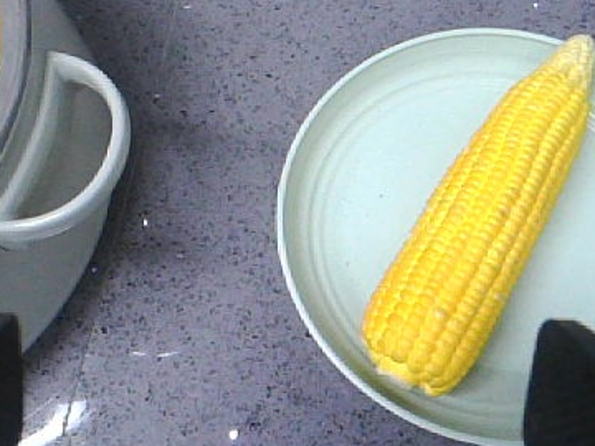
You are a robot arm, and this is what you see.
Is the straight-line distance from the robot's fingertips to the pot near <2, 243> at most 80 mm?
no
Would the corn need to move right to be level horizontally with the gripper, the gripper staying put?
no
